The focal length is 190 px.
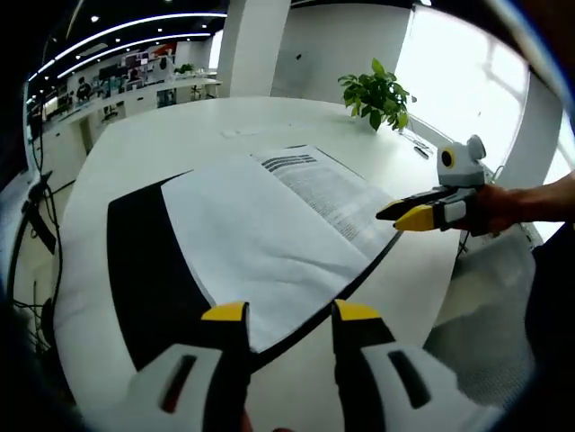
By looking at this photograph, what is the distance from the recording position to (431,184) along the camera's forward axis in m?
0.519

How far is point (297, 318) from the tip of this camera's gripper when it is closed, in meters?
0.067

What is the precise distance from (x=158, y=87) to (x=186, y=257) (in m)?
2.521

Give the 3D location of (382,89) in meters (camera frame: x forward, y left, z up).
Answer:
(0.681, -0.444, 0.609)

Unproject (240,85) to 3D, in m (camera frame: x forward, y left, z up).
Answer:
(2.218, 0.725, 1.914)

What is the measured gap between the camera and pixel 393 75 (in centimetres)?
66.9

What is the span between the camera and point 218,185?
289 millimetres

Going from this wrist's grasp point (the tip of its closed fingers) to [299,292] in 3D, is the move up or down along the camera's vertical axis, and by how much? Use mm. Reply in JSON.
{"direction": "down", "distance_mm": 21}

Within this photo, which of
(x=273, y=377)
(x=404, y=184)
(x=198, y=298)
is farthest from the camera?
(x=404, y=184)

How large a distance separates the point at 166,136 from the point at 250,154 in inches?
11.04

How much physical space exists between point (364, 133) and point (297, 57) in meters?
2.885

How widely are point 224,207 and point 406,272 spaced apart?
28.4 cm

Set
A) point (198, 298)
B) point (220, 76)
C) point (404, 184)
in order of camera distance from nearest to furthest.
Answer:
point (198, 298)
point (404, 184)
point (220, 76)

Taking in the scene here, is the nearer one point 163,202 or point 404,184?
point 163,202

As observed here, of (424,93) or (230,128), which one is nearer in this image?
(230,128)

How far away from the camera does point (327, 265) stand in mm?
216

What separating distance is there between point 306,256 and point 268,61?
10.158 ft

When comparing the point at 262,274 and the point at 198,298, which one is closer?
the point at 198,298

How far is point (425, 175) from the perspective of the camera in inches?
22.07

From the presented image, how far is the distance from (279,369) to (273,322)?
1.91 inches

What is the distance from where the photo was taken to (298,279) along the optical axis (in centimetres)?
19.8

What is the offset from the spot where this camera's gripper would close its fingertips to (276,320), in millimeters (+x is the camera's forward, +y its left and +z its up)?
(47, 17, -42)

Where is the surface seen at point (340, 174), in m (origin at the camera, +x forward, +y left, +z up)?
(0.382, -0.107, 0.089)

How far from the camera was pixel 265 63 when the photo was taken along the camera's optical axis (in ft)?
7.090

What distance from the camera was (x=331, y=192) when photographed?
32.3 centimetres

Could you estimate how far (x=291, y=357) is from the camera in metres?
0.141

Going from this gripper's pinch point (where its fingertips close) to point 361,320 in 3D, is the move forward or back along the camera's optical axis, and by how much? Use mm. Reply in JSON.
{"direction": "back", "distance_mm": 34}
